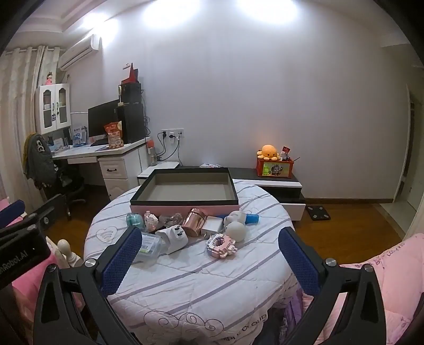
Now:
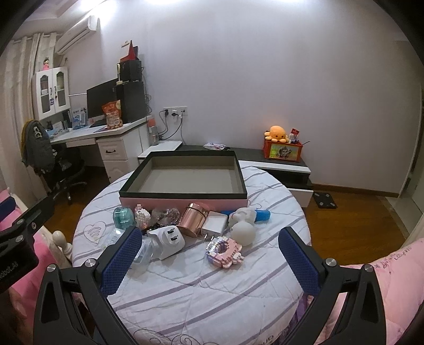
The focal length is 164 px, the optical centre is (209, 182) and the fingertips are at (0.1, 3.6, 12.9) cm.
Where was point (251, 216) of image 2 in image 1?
[242, 217]
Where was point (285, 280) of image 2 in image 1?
[274, 267]
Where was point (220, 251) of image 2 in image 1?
[217, 245]
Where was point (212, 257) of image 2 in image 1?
[211, 249]
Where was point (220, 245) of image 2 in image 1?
[217, 240]
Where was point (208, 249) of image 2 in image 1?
[208, 243]
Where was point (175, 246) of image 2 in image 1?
[180, 241]
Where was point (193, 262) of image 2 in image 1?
[195, 255]
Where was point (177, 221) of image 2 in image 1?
[181, 224]
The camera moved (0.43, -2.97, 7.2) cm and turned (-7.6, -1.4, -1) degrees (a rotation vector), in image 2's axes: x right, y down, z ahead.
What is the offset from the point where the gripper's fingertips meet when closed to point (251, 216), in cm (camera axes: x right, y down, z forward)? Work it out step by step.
In image 1: (242, 217)
Lens distortion: small
With the camera's turn undone = (242, 217) rotated by (7.6, 1.4, 1) degrees = (245, 195)
Parallax in y = 195 - 216 = -21 px
Pixels from centre = 195 - 182 = 13 px
Depth = (focal length * move down - pixels from centre * move ahead) / parallax = (164 * (-2.97) - 13 * 7.2) / (-21) = (-487.08 - 93.6) / (-21) = -580.68 / (-21) = 27.7 cm
Right of the camera: about 7.5 cm
Down from the camera: about 6.1 cm
Offset = (right, down, depth) - fingertips = (7.5, 6.1, 27.7) - (0.1, 3.6, 12.9) = (7.4, 2.5, 14.8) cm
Would the fingertips close on that exact spot? no
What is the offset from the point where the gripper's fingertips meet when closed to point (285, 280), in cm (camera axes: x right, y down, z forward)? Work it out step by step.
In image 1: (274, 267)
Lens distortion: too large to triangulate
Depth by eye: about 20.8 cm
Right of the camera: about 12.3 cm
Down from the camera: about 15.7 cm
Offset = (right, down, depth) - fingertips = (12.3, 15.7, 20.8) - (0.1, 3.6, 12.9) = (12.2, 12.1, 7.9) cm
Would the fingertips close on that exact spot? no
